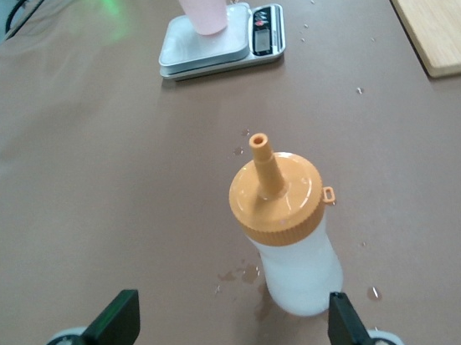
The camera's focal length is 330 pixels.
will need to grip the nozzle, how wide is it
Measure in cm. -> 1.0 centimetres
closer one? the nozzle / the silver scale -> The nozzle
